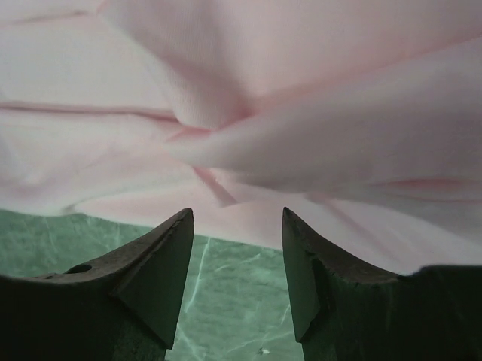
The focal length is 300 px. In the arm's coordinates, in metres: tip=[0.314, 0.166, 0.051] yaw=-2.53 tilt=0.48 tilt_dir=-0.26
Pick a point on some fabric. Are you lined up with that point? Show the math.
Fabric: pixel (236, 110)
Where the gripper would land: (254, 186)
Offset right in the image ~ -0.010 m
Offset up in the image ~ 0.044 m
Image right, in the arm's axes = (cos(yaw), sin(yaw)) = (cos(-2.53), sin(-2.53)) = (-0.819, -0.574)
Image up, in the arm's axes = (-sin(yaw), cos(yaw)) = (0.574, -0.819)
Move = offset right * image right + offset up * image up = -0.010 * (-0.819, -0.574) + 0.044 * (0.574, -0.819) = (0.033, -0.030) m
Goal = tip + move = (0.314, 0.166) + (0.033, -0.030) = (0.347, 0.136) m
Distance to move = sqrt(0.033**2 + (-0.030)**2) = 0.045 m
Lined up (within 0.02 m)? 0.045 >= 0.02, so no
